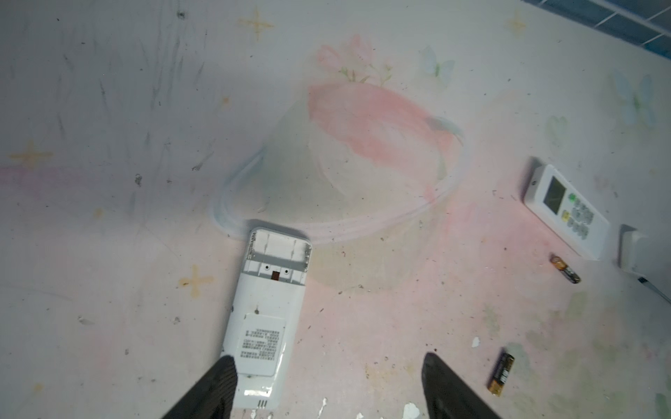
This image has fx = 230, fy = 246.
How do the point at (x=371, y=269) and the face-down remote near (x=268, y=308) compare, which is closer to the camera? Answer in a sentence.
Between the point at (x=371, y=269) and the face-down remote near (x=268, y=308), the one closer to the camera is the face-down remote near (x=268, y=308).

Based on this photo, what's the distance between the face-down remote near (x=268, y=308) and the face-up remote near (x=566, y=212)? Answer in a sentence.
The vector from the face-down remote near (x=268, y=308) to the face-up remote near (x=566, y=212) has a length of 360 millimeters.

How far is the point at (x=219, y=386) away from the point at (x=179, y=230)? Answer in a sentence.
The vector from the point at (x=219, y=386) to the point at (x=179, y=230) has a length of 145 millimeters.

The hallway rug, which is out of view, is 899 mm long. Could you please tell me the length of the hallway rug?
899 mm

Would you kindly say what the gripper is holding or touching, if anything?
The gripper does not appear to be holding anything.

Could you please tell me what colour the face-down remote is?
White

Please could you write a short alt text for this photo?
Two remotes and two loose batteries lie on a pale, worn surface with faded printed decorations.

